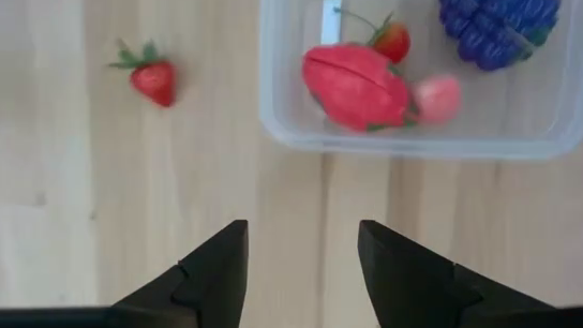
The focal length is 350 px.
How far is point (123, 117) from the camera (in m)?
0.27
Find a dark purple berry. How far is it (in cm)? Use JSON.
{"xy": [498, 20], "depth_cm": 17.9}
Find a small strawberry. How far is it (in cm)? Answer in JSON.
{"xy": [391, 41], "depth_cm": 20.9}
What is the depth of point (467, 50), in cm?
19.8
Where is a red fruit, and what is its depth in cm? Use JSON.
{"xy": [355, 85], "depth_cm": 19.6}
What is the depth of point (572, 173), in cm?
22.3
